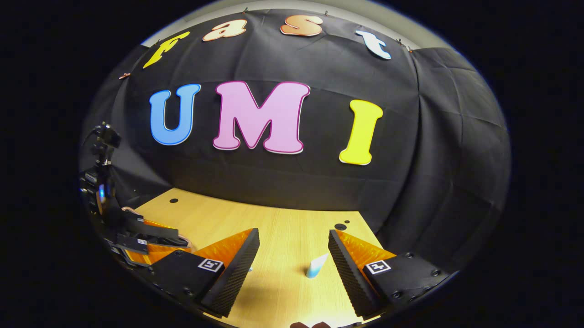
I need to know which is nearer the camera, the pale-blue tube near x=315, y=271 or point x=211, y=241.
pale-blue tube near x=315, y=271

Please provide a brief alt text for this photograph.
Fisheye view of gripper fingers above a tabletop

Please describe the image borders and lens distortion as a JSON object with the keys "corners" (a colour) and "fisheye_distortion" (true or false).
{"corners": "black", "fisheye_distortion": true}

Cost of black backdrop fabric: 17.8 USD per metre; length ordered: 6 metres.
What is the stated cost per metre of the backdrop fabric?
17.8 USD per metre

what depth is point x=237, y=67 at
Answer in cm. Roughly is fine.
41

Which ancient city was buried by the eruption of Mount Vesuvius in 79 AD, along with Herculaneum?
Pompeii

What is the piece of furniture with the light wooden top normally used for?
It is normally used as a flat surface on which to place objects or carry out work.

